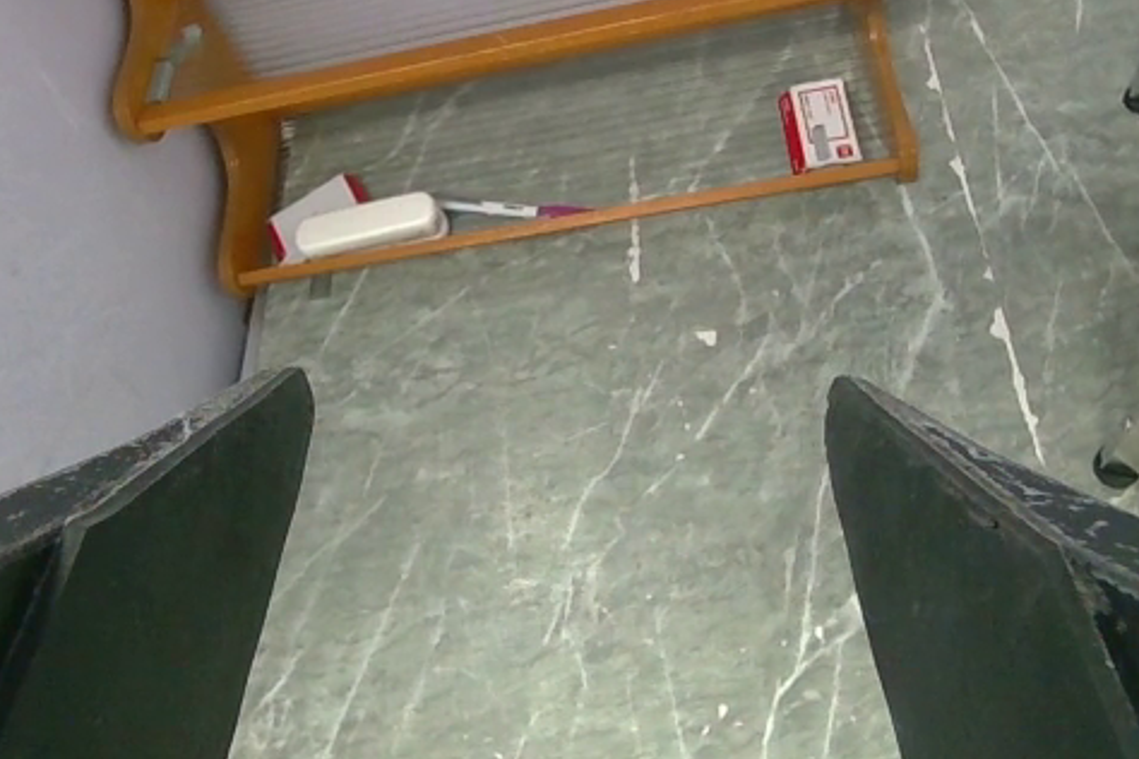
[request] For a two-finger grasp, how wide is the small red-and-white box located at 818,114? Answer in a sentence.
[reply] The small red-and-white box located at 818,114 has a width of 4.6 centimetres.
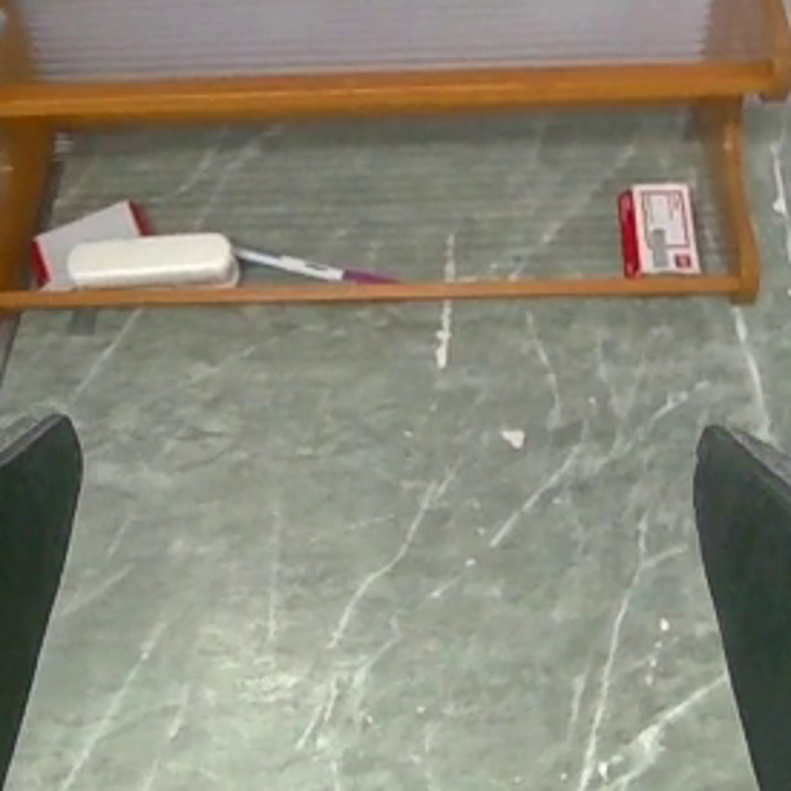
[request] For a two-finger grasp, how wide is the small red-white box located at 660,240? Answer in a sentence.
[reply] The small red-white box located at 660,240 has a width of 4.6 centimetres.
